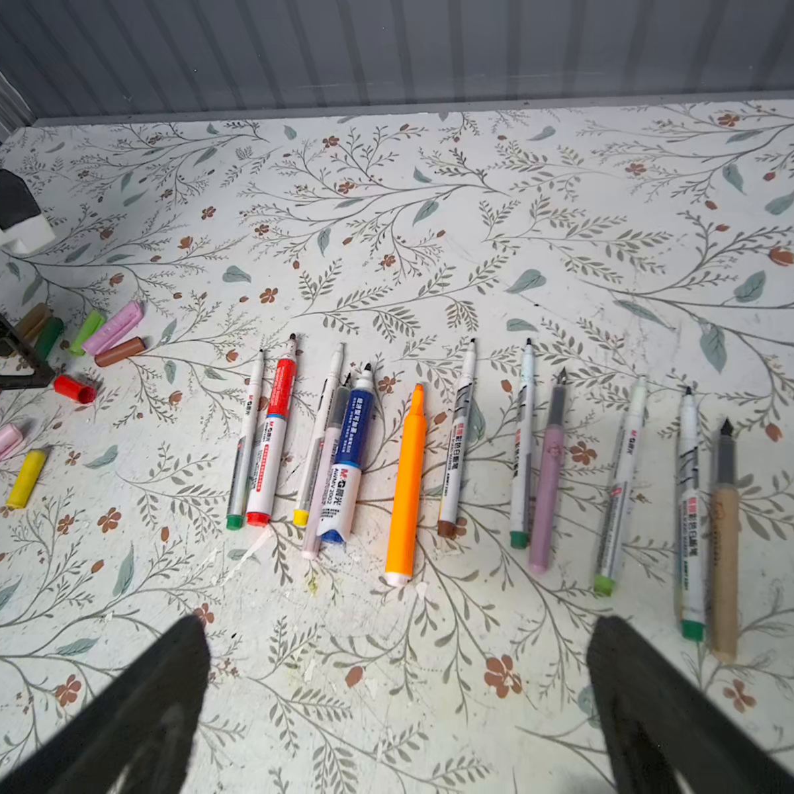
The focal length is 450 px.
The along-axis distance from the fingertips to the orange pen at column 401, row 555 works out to 127 millimetres.
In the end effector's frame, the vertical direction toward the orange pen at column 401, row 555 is down.
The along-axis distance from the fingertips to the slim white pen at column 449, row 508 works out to 146 millimetres.
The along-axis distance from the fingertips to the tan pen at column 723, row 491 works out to 129 millimetres.
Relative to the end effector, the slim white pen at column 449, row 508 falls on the right.
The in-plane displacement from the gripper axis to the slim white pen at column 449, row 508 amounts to 31 millimetres to the right and 94 millimetres down.
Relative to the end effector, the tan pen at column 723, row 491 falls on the right.
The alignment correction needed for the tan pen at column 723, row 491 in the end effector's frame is 178 millimetres to the right and 69 millimetres down.
